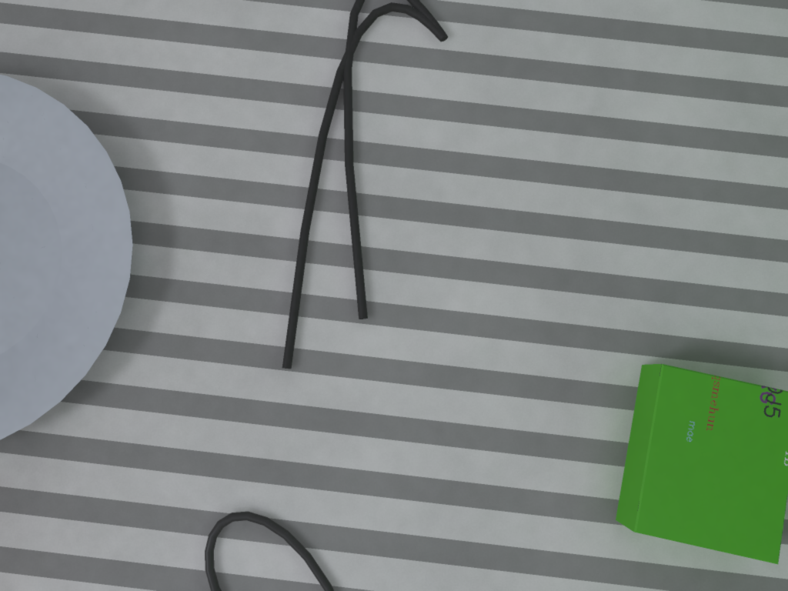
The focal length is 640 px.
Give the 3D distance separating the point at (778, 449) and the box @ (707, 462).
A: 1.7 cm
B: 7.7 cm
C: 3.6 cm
C
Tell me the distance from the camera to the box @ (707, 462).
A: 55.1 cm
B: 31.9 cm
B
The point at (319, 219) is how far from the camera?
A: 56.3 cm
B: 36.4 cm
B
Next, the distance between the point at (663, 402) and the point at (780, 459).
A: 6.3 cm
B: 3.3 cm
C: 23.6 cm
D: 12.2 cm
A
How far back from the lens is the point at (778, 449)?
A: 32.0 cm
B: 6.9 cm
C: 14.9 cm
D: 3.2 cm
A
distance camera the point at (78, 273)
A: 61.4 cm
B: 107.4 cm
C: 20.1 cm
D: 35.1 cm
D
